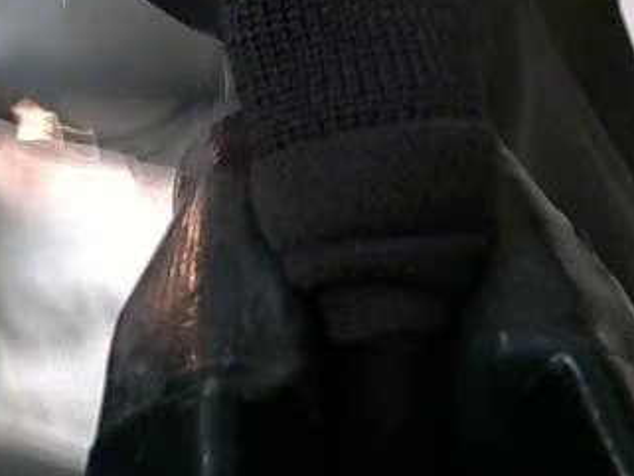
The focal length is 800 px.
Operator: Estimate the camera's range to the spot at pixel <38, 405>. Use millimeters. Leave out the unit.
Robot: 921
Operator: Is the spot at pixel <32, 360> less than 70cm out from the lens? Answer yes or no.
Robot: no
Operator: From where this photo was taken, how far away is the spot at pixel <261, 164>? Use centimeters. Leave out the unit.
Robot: 6.4
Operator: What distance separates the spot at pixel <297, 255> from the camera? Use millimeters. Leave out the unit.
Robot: 62
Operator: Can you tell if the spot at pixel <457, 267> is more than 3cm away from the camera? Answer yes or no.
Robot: yes
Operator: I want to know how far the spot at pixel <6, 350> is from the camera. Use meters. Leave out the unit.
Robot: 0.956
